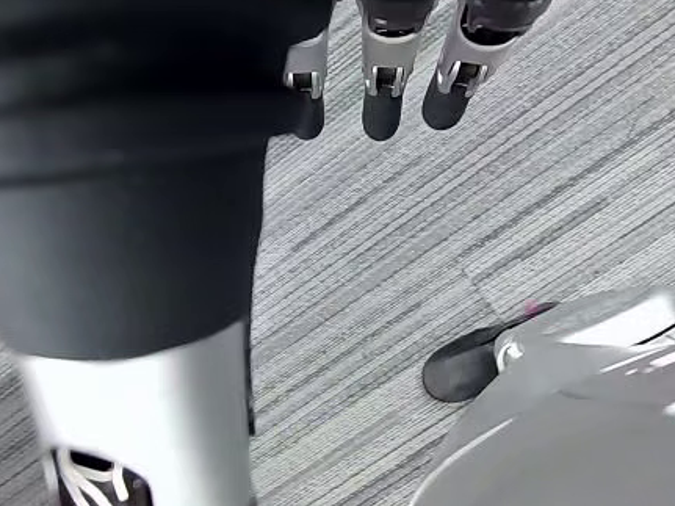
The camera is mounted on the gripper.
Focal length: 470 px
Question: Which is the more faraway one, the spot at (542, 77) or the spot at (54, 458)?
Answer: The spot at (542, 77)

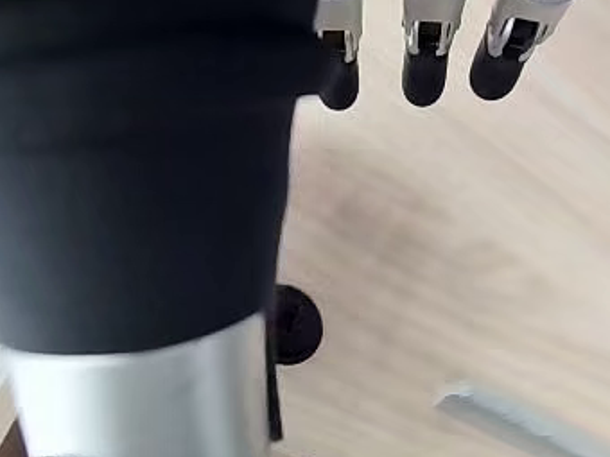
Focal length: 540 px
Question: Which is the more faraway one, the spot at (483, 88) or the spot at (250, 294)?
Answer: The spot at (483, 88)

